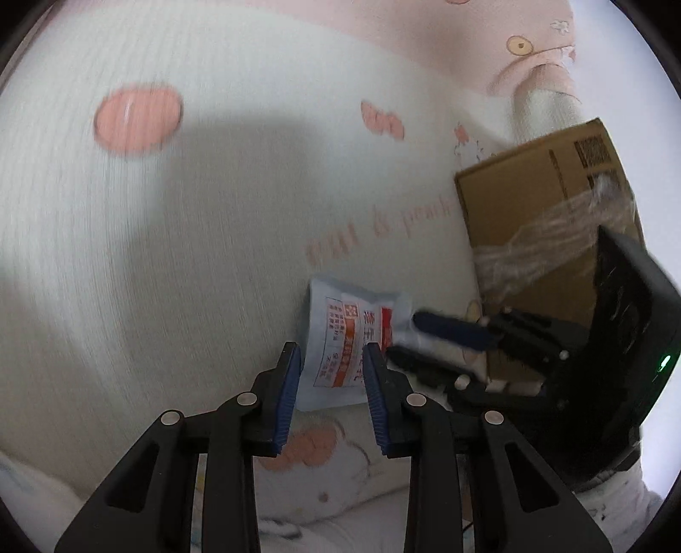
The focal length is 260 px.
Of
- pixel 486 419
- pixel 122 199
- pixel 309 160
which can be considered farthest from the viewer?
pixel 309 160

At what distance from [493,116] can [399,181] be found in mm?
402

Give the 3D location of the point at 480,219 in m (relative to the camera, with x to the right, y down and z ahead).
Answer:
(0.145, -0.065, 0.232)

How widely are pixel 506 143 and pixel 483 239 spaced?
1.077 feet

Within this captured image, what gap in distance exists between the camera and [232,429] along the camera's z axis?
6.1 cm

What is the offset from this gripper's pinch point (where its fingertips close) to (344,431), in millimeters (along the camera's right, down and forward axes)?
(5, 53, 9)

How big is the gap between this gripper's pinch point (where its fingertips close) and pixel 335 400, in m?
0.03

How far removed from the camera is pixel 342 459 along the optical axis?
136mm

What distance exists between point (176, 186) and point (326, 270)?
0.09 m

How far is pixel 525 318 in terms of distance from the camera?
0.13 m

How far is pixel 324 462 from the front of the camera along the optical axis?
5.05 inches

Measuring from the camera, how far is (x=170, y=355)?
0.09 metres

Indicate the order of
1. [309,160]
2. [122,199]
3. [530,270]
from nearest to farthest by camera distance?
1. [122,199]
2. [309,160]
3. [530,270]

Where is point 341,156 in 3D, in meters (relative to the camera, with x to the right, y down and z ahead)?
(0.003, -0.084, 0.160)

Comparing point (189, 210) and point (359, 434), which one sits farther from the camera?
point (359, 434)

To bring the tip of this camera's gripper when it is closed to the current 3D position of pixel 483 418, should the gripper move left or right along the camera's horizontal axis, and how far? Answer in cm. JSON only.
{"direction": "right", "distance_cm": 4.5}

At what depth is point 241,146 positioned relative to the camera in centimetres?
12.0

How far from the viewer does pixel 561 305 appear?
6.64 inches

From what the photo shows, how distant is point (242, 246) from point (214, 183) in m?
0.04

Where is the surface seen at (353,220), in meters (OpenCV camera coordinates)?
(0.010, -0.039, 0.159)

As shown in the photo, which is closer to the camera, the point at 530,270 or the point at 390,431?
the point at 390,431

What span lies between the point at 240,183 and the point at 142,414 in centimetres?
12.0

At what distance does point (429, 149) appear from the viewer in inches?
9.09

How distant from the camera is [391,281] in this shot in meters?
0.17

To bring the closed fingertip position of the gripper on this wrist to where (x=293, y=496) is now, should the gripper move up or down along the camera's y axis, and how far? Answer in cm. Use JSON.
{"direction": "down", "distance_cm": 8.9}

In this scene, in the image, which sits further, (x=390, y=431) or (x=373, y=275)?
(x=373, y=275)

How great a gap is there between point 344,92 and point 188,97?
123 mm
